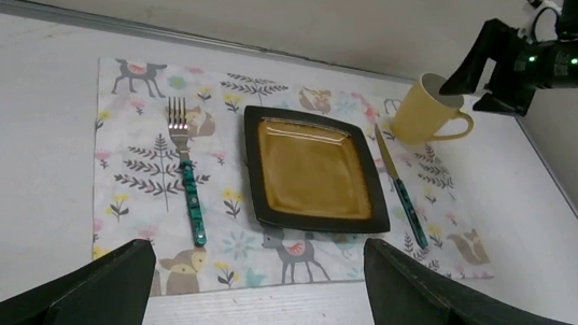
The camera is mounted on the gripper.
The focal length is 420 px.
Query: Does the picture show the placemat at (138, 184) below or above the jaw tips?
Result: above
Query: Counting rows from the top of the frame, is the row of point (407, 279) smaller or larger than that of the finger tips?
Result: larger
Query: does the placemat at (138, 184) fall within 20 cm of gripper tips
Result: no
